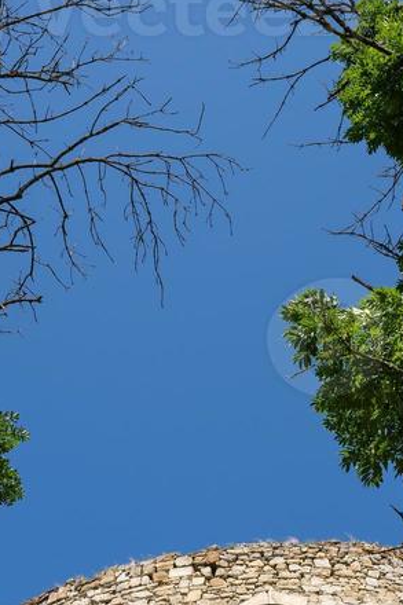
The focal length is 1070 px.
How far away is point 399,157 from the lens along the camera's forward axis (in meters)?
8.47

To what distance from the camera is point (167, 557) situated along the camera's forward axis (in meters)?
13.5

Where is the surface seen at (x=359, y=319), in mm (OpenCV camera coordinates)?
(1140, 127, 7695)

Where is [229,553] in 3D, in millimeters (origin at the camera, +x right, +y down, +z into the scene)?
(347, 3171, 13329)

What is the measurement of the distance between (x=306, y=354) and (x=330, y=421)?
2.15 feet

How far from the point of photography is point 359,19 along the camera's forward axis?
27.5 ft

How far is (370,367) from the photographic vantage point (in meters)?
7.53

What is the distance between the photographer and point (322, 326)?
25.2ft

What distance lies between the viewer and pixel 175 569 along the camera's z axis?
13258 millimetres

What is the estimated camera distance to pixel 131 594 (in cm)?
1313

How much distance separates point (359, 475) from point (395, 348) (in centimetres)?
113

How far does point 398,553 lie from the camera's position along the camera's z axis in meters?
13.4

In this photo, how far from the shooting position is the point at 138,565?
1353 centimetres

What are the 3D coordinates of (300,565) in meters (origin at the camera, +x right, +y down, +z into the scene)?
(1.23, 3.27, 13.09)
